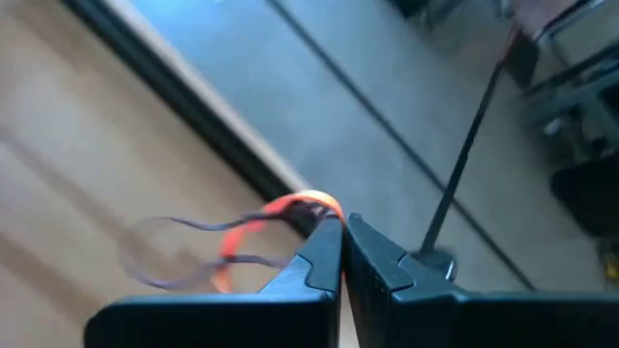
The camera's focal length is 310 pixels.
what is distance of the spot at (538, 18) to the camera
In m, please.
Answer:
3.43
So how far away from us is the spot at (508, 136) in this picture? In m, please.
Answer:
2.60
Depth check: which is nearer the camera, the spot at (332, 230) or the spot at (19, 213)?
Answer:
spot at (332, 230)
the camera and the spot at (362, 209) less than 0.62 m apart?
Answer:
no
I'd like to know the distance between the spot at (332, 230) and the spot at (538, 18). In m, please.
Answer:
4.50
